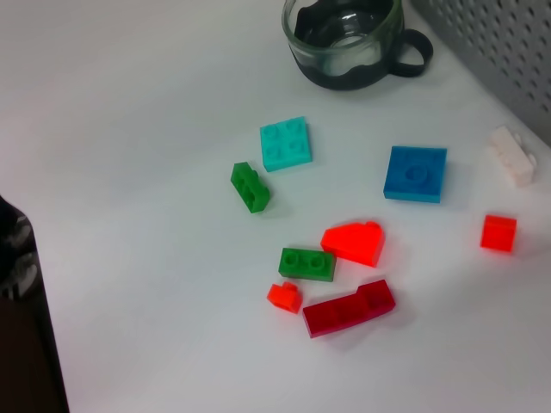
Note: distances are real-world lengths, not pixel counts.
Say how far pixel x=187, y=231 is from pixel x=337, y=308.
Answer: 0.121 meters.
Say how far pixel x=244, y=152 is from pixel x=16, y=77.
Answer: 0.253 meters.
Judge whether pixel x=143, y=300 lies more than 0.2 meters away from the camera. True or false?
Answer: True.
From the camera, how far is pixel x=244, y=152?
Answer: 0.365 meters.
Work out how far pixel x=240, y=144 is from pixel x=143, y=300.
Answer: 0.125 meters.
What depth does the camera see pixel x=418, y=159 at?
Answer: 0.310 meters.
